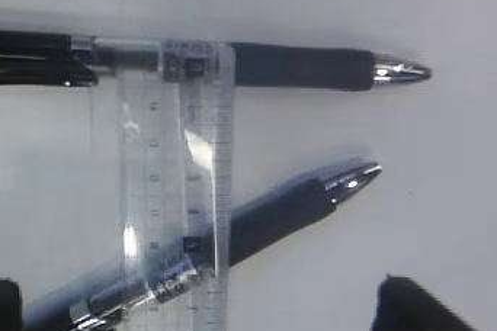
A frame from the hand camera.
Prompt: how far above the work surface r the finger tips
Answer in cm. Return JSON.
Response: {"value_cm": 8.7}

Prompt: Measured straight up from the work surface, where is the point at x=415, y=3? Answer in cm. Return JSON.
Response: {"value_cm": 0.0}

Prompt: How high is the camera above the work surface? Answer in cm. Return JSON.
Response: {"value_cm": 19.8}

